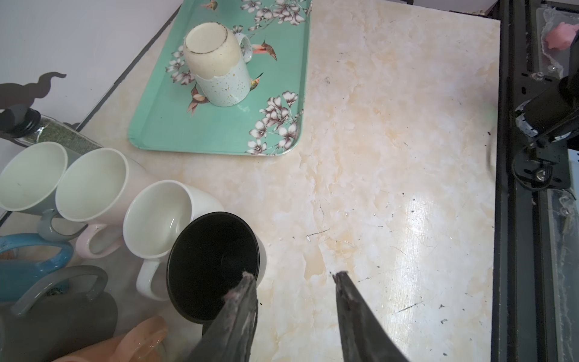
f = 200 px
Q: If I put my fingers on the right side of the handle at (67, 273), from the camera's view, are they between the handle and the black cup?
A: Yes
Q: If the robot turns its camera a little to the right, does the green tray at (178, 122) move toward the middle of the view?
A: No
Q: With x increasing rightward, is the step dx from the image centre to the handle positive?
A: No
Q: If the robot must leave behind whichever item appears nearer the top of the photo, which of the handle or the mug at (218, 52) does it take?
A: The handle
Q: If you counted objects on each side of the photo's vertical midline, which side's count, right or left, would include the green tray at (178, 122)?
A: Left
